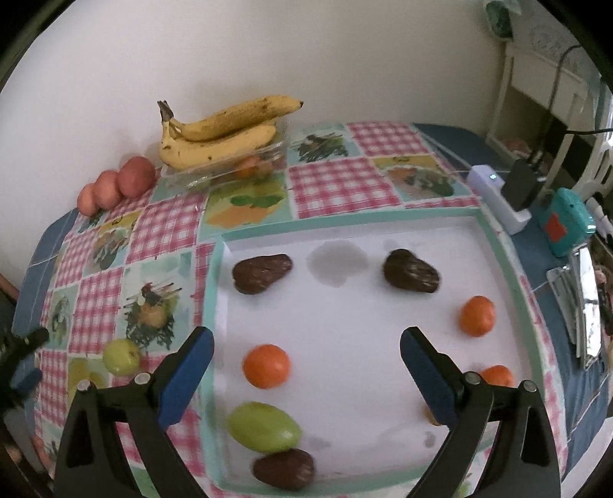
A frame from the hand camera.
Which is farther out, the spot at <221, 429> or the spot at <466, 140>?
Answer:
The spot at <466, 140>
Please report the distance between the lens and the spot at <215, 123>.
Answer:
26.7 cm
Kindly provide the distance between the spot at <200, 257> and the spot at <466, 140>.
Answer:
53.3 cm
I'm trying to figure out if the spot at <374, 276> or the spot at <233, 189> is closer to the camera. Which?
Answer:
The spot at <374, 276>
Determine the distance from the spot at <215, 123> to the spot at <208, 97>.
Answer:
12.0 cm
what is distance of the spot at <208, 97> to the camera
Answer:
31.5 cm
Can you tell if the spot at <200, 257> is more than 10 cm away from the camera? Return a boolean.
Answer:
True
